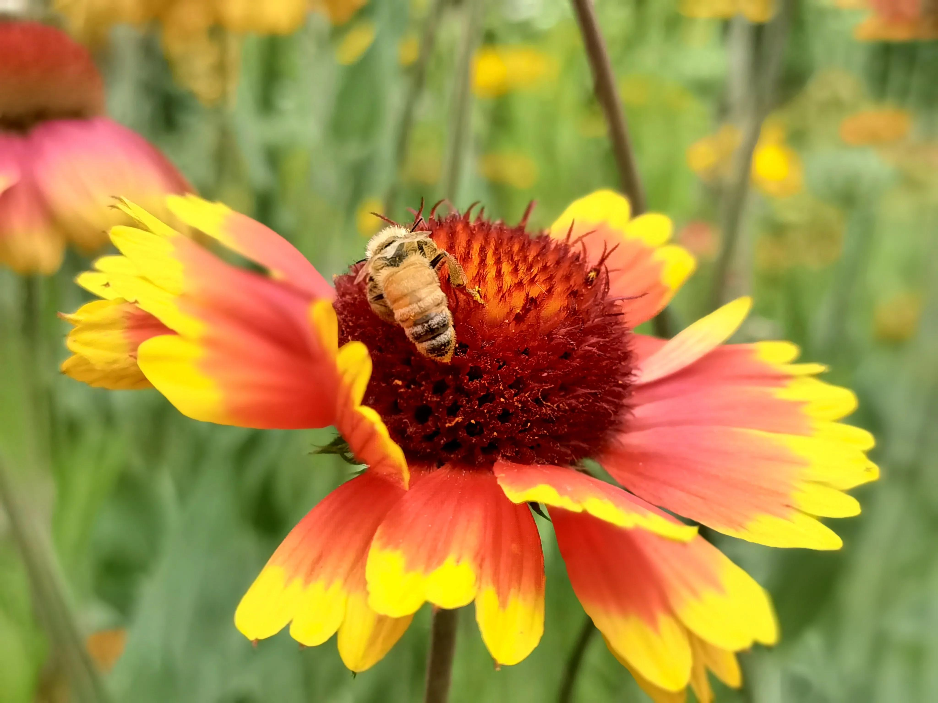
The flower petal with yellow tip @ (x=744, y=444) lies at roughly 9.9 cm from the camera.
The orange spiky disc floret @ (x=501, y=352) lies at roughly 9.8 cm from the camera.
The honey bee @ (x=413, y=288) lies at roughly 9.3 cm from the camera.
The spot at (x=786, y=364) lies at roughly 11.3 cm from the camera.
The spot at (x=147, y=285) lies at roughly 8.5 cm from the camera.
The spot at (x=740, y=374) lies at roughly 11.1 cm from the camera.
